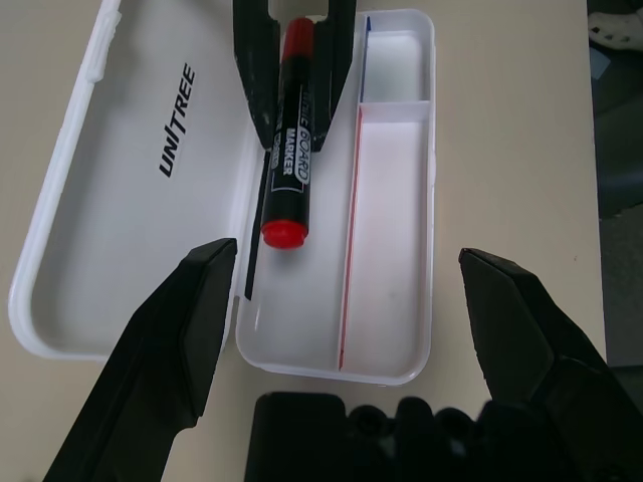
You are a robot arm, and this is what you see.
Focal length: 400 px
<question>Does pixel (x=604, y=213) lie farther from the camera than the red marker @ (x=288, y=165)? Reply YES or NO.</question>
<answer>YES</answer>
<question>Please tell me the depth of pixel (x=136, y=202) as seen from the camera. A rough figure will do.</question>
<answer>About 15 cm.</answer>
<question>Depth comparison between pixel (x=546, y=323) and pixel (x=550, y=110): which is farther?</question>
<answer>Pixel (x=550, y=110), I'd say.</answer>
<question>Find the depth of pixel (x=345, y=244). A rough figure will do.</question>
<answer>It's roughly 19 cm from the lens.</answer>
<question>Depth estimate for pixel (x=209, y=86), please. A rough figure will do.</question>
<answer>19 cm from the camera.</answer>
